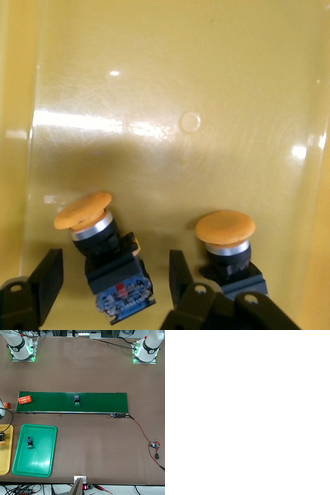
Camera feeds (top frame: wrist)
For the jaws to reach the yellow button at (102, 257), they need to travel 10 mm to the left, 1 mm up and 5 mm forward.
